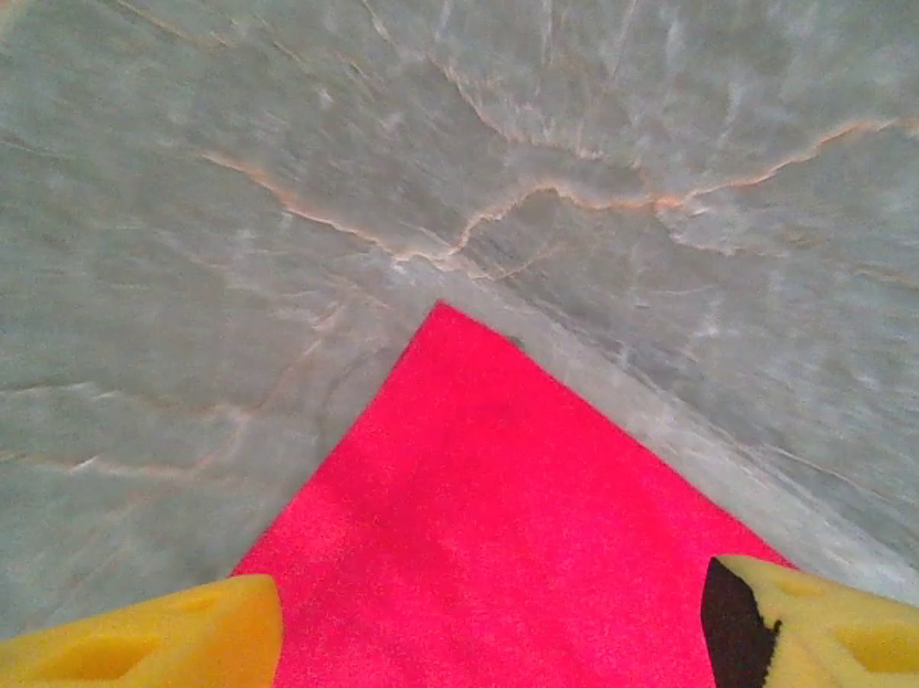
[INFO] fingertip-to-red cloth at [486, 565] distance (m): 0.08
